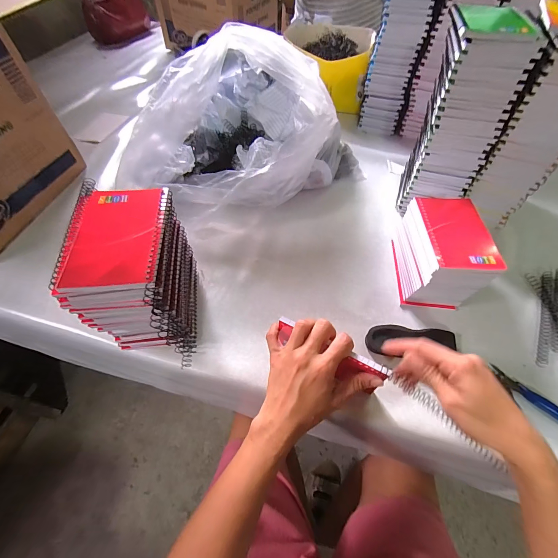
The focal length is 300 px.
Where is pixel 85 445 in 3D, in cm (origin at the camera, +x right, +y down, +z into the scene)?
(-66.8, 57.2, 104.7)

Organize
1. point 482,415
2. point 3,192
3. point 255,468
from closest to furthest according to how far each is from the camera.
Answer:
1. point 482,415
2. point 255,468
3. point 3,192

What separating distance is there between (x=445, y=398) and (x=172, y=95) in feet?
1.763

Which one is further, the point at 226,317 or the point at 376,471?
the point at 376,471

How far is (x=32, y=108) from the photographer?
489mm

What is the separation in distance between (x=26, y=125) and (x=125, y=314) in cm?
42.2

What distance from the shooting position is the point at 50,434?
3.431 feet

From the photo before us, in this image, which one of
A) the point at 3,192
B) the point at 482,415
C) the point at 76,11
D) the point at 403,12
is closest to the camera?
the point at 482,415

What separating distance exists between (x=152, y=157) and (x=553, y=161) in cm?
61.5

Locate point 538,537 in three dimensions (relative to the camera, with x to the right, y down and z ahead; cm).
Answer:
(21.0, 21.0, 24.5)

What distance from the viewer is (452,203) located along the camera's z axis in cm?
41.9

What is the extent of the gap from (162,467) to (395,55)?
132.5cm

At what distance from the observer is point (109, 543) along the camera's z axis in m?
0.917

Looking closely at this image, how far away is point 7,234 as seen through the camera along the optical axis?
498mm

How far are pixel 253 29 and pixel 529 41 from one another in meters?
0.363

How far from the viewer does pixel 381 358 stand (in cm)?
40.3

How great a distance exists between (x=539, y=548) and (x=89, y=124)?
1.029 metres

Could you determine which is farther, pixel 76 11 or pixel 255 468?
pixel 76 11

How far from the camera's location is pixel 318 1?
0.931m

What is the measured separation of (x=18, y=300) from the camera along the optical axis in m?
0.575

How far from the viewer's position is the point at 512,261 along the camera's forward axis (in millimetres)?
495

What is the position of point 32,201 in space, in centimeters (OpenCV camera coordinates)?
(-43.8, -13.8, 52.6)

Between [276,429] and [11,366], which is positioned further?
[11,366]
